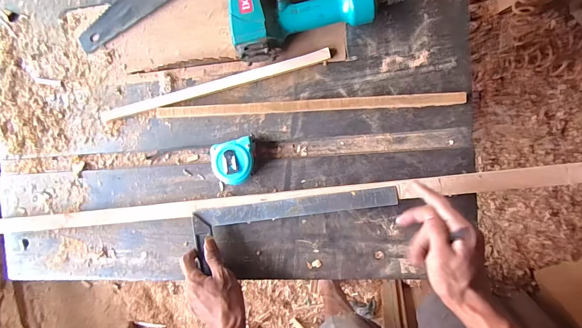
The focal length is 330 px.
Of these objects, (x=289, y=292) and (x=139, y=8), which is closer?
(x=139, y=8)

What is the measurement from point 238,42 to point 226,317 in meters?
0.368

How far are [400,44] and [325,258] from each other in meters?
0.330

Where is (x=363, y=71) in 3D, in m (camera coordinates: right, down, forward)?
(0.104, -0.132, 0.479)

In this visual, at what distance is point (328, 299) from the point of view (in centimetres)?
98.4

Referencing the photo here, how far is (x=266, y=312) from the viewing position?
4.090 feet

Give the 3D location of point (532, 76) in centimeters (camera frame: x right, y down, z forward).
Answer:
(76.2, -27.7, 105.5)

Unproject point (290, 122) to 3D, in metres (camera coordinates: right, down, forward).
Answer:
(-0.001, -0.062, 0.501)

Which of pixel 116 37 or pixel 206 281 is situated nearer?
pixel 206 281

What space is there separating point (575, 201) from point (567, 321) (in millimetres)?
371

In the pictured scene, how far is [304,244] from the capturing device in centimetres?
51.2

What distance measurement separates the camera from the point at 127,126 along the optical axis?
0.543m

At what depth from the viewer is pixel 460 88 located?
1.522ft

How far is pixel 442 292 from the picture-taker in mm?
360

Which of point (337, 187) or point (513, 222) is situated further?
point (513, 222)

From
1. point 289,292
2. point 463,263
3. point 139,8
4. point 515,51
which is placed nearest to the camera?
point 463,263

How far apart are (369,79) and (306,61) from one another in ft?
0.315

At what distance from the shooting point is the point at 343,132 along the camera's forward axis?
0.497m

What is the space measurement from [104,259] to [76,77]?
1.011 feet

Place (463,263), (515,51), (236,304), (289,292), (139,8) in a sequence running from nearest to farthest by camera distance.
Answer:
(463,263), (236,304), (139,8), (515,51), (289,292)

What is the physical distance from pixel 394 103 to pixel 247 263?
332 mm

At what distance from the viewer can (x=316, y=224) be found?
507 mm

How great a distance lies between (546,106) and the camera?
1062mm
